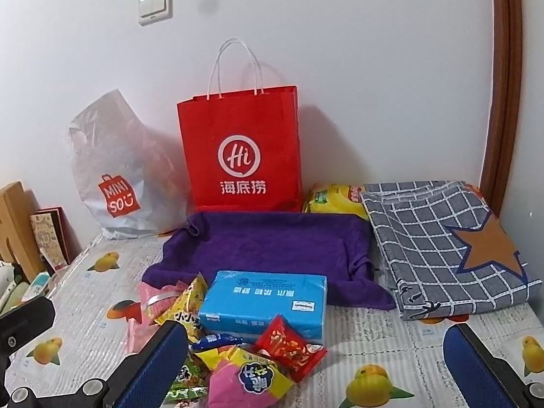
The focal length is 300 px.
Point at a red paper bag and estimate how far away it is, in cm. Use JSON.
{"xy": [240, 139], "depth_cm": 53.1}
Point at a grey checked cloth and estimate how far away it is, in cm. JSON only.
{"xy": [414, 219], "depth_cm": 57.8}
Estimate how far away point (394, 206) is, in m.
0.602
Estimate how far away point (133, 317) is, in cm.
40.1
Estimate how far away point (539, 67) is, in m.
0.425
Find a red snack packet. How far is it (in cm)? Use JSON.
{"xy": [281, 343], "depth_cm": 32.3}
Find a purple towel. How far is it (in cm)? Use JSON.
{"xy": [330, 245], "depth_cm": 55.5}
